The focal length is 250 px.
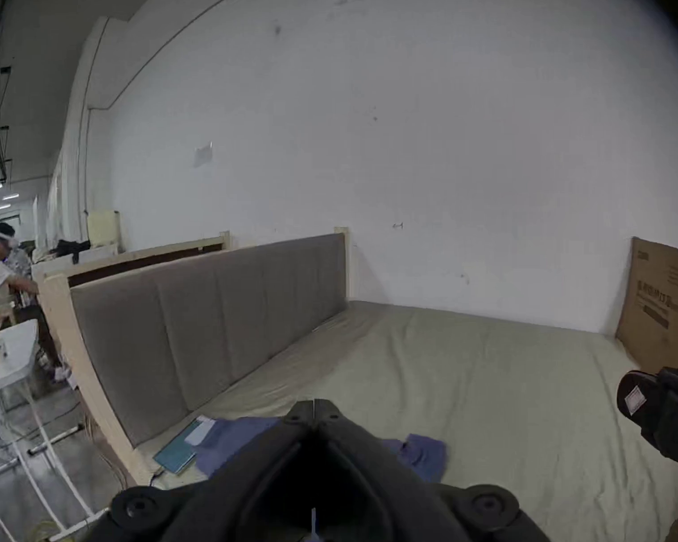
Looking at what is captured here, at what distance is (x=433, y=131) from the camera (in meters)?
1.022

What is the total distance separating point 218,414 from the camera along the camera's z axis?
0.477 m

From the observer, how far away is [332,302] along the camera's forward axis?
112.0cm

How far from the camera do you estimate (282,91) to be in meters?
1.263

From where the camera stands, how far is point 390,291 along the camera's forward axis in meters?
1.253

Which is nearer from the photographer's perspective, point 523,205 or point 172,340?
point 172,340

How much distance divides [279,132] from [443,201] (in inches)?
38.29

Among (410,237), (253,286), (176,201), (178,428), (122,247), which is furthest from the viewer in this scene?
(122,247)

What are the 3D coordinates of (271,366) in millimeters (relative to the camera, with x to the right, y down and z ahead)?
(-197, 283, 698)

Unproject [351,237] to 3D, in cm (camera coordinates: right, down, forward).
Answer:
(6.6, -17.1, 128.5)

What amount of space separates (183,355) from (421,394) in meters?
0.573

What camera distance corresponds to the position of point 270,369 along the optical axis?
687mm

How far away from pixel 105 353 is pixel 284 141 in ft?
4.468

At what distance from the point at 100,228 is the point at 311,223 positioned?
3.001 m

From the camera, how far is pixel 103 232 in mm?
2281

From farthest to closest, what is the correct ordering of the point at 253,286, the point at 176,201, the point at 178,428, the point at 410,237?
the point at 176,201, the point at 410,237, the point at 253,286, the point at 178,428

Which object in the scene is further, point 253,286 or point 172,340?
point 253,286

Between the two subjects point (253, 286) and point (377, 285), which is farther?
point (377, 285)

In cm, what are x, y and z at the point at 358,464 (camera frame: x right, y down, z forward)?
(0.7, 5.6, 6.0)

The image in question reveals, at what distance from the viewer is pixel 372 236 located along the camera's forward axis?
48.96 inches

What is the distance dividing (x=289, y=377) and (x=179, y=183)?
1.911 metres

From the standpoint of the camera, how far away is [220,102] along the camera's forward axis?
1.445 metres

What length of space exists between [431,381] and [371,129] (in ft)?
3.664
